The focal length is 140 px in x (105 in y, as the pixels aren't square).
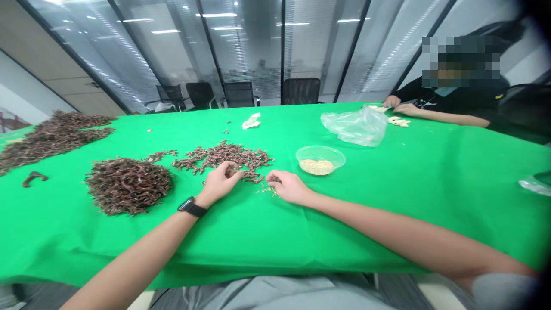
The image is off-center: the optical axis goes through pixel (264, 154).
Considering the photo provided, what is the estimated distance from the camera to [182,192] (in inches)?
15.32

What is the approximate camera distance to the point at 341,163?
400 millimetres

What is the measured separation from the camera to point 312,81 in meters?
1.547

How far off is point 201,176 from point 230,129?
42.0cm

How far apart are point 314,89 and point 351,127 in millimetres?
1359

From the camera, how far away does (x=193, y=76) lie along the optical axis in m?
3.490

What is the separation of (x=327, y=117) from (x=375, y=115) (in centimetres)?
17.5

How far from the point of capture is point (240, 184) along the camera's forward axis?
404mm

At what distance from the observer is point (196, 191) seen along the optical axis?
0.392 metres

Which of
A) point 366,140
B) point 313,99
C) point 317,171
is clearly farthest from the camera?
point 313,99

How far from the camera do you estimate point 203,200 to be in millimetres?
305

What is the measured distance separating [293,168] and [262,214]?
0.673 ft

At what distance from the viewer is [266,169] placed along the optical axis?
1.482 feet

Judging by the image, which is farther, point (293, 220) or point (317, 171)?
point (317, 171)

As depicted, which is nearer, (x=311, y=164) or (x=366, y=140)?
(x=311, y=164)

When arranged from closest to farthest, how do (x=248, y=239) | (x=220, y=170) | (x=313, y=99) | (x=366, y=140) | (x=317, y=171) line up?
(x=248, y=239) < (x=220, y=170) < (x=317, y=171) < (x=366, y=140) < (x=313, y=99)

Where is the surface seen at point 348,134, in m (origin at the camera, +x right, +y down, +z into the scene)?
(0.334, -0.104, 0.538)

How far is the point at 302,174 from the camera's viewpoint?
0.416 meters

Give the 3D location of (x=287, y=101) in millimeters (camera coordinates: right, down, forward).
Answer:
(272, -829, 1600)

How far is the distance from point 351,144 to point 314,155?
0.209 meters

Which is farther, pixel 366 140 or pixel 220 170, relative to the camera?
pixel 366 140

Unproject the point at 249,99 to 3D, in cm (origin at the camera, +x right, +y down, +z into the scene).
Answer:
(-25.5, -128.3, 235.9)

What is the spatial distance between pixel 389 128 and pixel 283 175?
0.671m
